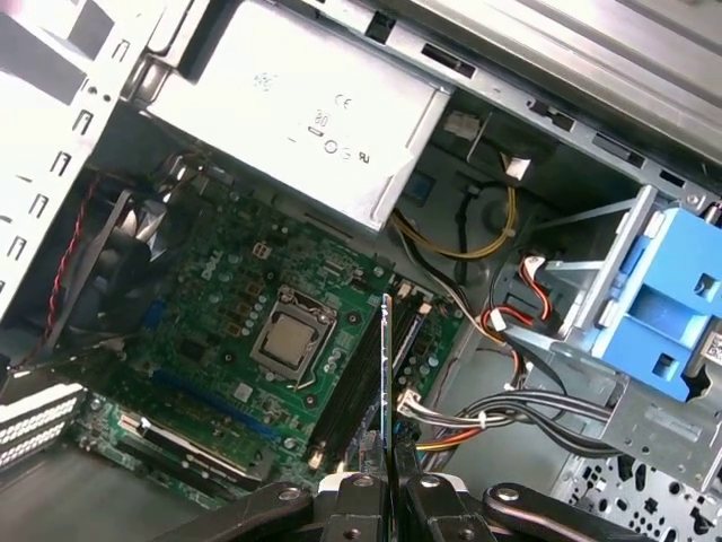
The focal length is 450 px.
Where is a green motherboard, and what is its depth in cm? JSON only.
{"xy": [260, 322], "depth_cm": 36.1}
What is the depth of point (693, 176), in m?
0.210
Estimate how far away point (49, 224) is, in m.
0.206
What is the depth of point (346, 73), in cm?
22.0
